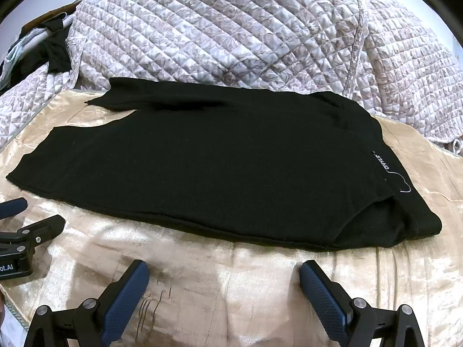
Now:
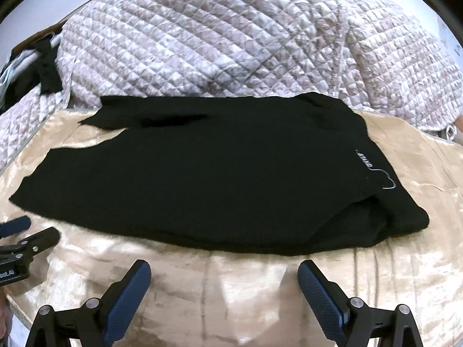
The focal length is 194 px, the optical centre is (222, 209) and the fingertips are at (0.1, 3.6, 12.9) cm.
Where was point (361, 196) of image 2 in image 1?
[380, 196]
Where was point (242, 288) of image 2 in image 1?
[256, 283]
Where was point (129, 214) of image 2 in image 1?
[140, 197]
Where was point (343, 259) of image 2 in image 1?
[367, 258]
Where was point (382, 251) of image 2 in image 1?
[399, 252]
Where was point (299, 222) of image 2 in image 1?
[324, 217]
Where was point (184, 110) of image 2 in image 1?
[198, 96]
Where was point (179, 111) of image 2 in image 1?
[192, 96]
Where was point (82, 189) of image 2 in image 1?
[87, 168]
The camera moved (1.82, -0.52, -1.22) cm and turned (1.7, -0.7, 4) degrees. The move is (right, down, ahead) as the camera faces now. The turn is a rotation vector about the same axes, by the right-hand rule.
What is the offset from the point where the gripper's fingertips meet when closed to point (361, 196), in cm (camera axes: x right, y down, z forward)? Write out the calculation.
Same point in image 1: (380, 196)
Lens distortion: too large to triangulate
Depth ≈ 14.3 cm
Right of the camera ≈ 12.6 cm
Down from the camera ≈ -1.2 cm
From the fingertips = (right, down, depth) − fingertips = (12.6, -1.2, 14.3) − (0.1, 3.6, 12.9) = (12.5, -4.8, 1.4) cm
Between the fingers? no
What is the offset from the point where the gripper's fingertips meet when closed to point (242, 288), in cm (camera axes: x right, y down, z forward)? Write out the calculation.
Same point in image 1: (256, 283)
Lens distortion: too large to triangulate
Depth ≈ 11.3 cm
Right of the camera ≈ 1.2 cm
Down from the camera ≈ 4.9 cm
From the fingertips = (right, down, depth) − fingertips = (1.2, 4.9, 11.3) − (0.1, 3.6, 12.9) = (1.1, 1.3, -1.6) cm
Between the fingers? yes
